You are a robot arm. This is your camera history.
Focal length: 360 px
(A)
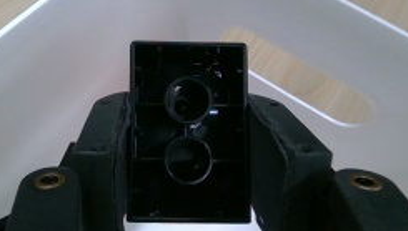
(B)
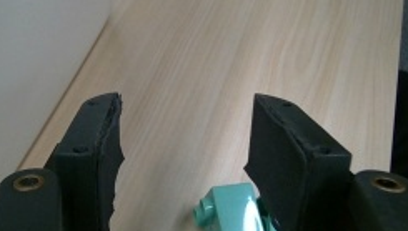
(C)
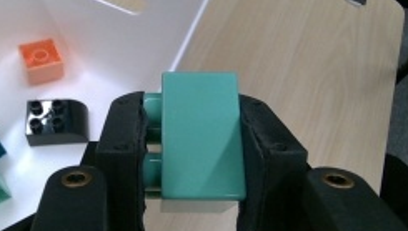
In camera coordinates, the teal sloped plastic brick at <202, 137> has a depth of 95 mm.
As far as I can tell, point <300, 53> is 402 mm from the camera.
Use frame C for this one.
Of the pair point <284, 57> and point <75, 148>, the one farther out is point <284, 57>.
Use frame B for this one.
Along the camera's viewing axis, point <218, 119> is 219 mm out.
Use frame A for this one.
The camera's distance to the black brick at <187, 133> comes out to 90 mm.
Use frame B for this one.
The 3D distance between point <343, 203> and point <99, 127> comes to 54 mm.
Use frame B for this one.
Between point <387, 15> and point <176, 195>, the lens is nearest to point <176, 195>.
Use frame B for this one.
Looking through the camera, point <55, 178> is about 69 mm away.
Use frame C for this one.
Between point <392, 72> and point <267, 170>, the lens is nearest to point <267, 170>.
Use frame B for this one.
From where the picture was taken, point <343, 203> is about 74 mm away.
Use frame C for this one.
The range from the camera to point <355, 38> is 433 mm.
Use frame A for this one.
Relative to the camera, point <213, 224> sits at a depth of 242 mm.
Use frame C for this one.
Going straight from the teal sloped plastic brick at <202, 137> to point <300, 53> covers 332 mm.
